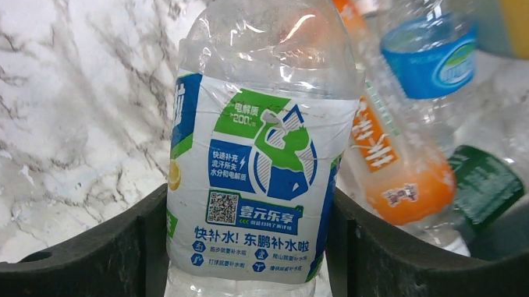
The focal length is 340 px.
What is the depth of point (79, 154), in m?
0.29
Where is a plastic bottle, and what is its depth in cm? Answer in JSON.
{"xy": [519, 140], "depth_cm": 27.8}
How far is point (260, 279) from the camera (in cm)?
11.4
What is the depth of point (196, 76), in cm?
10.1
